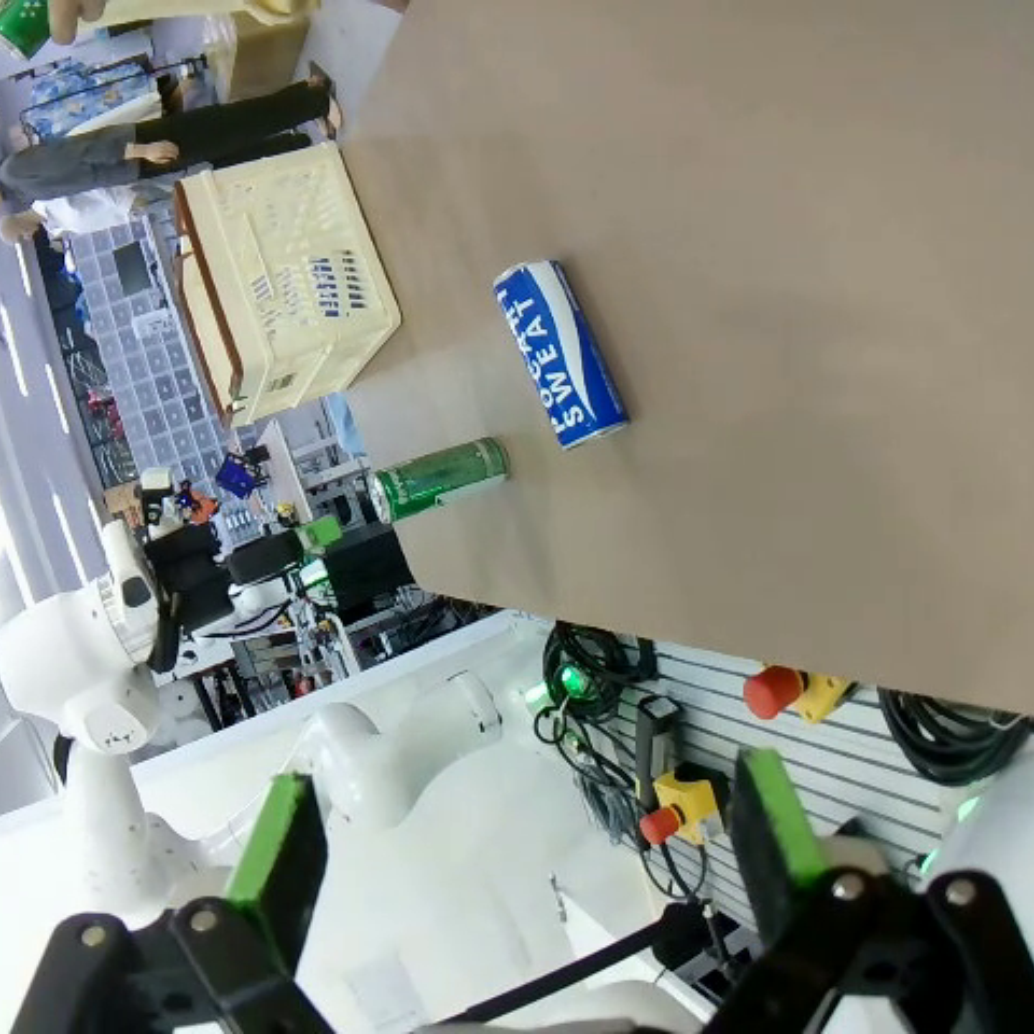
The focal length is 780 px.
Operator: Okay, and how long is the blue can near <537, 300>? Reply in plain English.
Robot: The span of the blue can near <537, 300> along its longest direction is 12.7 cm.
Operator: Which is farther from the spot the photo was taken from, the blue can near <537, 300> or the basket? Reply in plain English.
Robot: As for the blue can near <537, 300> and the basket, the farther away is the basket.
